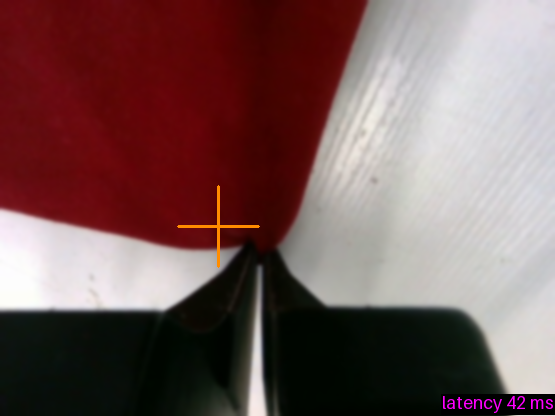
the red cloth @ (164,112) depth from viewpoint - 120 millimeters
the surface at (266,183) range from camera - 132 millimeters
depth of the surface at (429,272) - 154 millimeters
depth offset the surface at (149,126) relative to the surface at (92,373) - 93 millimeters
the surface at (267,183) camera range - 132 millimeters
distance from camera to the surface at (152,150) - 127 millimeters
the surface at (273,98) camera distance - 116 millimeters
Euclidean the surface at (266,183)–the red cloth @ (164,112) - 45 millimeters
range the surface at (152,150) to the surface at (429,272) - 130 millimeters
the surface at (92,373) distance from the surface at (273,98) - 103 millimeters
